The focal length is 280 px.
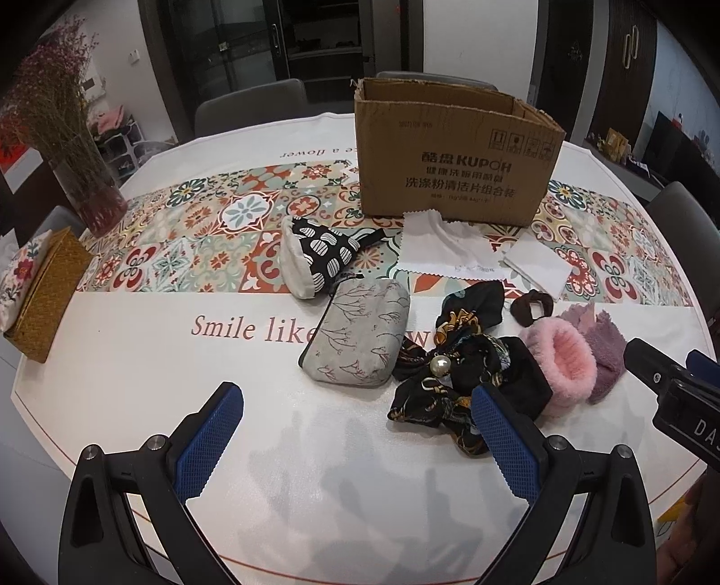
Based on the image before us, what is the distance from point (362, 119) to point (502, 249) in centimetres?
22.2

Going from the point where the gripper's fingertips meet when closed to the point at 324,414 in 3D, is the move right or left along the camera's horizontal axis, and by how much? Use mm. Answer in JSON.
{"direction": "left", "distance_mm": 26}

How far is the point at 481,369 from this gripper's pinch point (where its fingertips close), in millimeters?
98

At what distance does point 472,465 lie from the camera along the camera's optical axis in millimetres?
181

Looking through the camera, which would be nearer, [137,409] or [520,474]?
[520,474]

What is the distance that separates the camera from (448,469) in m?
0.182

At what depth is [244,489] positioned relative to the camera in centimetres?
17.8

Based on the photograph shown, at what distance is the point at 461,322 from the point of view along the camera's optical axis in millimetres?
227

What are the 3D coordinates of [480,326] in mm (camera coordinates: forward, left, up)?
(220, -106, -17)

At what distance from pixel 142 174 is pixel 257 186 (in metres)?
0.554

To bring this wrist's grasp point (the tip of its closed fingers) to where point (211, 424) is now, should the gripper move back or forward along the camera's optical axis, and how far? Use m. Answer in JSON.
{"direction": "back", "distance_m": 0.050}

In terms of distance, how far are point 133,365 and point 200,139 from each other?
75.7 cm

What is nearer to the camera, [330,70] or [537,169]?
[537,169]

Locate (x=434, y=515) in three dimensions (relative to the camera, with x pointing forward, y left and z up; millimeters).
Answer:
(161, -60, -160)

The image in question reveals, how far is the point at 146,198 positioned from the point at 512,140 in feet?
2.338

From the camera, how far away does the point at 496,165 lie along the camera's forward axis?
0.823 ft

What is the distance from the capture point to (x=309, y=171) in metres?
0.426

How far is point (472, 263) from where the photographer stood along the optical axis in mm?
288

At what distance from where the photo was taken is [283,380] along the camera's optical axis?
0.765ft

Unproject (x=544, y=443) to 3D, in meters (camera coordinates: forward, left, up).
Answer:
(0.063, -0.058, -0.043)

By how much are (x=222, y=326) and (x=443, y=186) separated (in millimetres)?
290

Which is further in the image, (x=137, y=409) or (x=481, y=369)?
(x=137, y=409)

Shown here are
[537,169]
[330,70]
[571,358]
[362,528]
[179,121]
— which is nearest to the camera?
[362,528]

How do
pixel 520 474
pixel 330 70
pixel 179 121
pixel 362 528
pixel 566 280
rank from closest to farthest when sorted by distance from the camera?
pixel 520 474, pixel 362 528, pixel 566 280, pixel 179 121, pixel 330 70

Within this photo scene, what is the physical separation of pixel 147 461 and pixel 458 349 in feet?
0.689

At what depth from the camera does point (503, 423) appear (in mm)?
80

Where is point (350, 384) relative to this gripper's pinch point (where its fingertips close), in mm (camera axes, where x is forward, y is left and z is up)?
(82, 4, -26)
